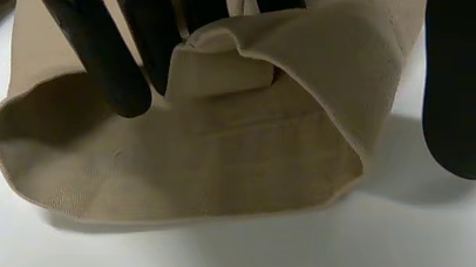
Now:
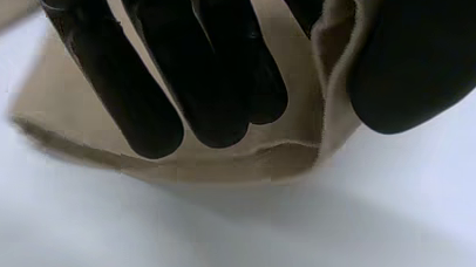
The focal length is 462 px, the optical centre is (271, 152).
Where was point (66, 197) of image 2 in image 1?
out of view
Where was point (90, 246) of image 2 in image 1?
out of view
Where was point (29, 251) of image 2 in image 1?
out of view
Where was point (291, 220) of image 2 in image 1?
out of view
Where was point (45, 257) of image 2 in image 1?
out of view
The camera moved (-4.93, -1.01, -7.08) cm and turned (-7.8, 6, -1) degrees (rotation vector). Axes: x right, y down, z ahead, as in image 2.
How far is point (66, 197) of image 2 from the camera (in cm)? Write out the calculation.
In image 1: out of view, so can't triangulate
Depth by eye ≈ 24.5 cm
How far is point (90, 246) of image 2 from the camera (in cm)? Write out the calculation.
In image 1: out of view, so can't triangulate
Depth by eye ≈ 23.0 cm
